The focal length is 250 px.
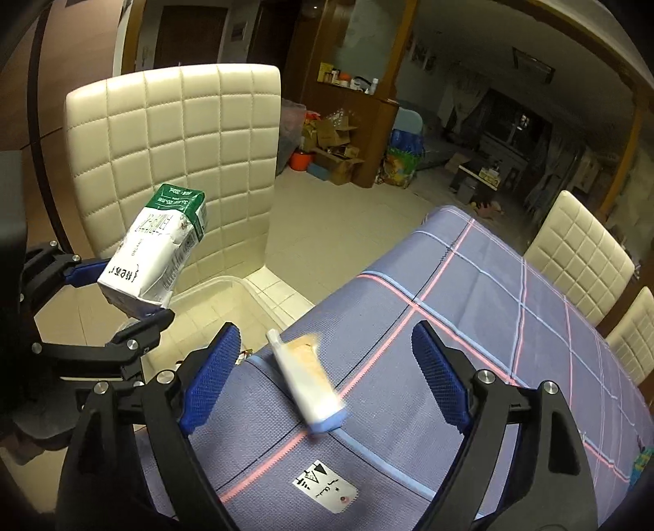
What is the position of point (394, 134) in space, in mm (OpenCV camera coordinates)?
(696, -1299, 2271)

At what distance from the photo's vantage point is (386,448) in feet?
0.498

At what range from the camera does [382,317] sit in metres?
0.251

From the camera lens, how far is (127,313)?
0.140 meters

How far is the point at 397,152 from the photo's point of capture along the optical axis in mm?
2307

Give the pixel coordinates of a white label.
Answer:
(327, 488)

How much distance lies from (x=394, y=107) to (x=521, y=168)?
4.449 meters

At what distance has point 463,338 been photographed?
9.82 inches

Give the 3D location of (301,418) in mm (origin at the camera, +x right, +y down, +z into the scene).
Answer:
(-18, 115, 161)

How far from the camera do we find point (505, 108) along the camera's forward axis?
3662 millimetres

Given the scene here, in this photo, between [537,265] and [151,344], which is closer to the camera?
[151,344]

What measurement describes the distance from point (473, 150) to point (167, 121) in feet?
20.061

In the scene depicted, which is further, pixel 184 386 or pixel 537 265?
pixel 537 265

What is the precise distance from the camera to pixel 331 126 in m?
1.958

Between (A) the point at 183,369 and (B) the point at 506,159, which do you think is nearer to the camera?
(A) the point at 183,369

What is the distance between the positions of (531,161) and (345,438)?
6294 mm

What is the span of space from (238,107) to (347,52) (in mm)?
2433

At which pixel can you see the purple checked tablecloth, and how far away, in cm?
(491, 311), 29.5 cm

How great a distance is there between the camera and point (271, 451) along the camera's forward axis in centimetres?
13.6
